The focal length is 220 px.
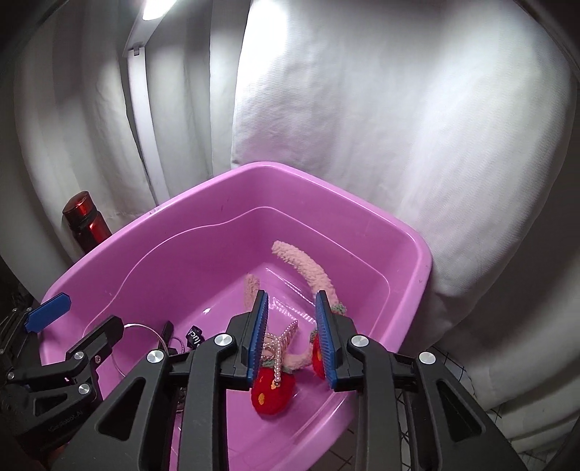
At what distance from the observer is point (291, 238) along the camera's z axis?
318mm

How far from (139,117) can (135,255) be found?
0.23 metres

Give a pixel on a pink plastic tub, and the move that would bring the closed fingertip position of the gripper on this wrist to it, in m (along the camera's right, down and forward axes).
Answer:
(203,203), offset (-0.104, -0.088, 0.117)

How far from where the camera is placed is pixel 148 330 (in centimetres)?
25.1

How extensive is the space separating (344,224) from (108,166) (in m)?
0.43

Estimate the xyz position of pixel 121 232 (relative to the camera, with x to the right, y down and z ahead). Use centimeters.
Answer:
(-17.5, -1.5, 18.2)

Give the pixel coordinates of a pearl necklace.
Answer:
(281,342)

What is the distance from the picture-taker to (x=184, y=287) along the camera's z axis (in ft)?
0.91

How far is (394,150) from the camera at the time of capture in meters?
0.22

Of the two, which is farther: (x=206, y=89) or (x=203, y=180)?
(x=203, y=180)

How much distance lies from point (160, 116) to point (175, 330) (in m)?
0.36

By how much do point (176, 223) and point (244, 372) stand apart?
210 mm

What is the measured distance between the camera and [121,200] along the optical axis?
358 millimetres

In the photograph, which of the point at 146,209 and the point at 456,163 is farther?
the point at 146,209

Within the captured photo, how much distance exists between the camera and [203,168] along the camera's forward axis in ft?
1.46

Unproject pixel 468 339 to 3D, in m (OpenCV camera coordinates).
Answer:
(0.274, 0.143, 0.242)

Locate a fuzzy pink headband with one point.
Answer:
(308, 268)

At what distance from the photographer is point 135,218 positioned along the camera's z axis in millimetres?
392

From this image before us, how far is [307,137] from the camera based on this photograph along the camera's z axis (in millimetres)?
247

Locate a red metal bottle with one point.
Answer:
(87,221)

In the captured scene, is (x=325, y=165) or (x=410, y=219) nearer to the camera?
(x=410, y=219)
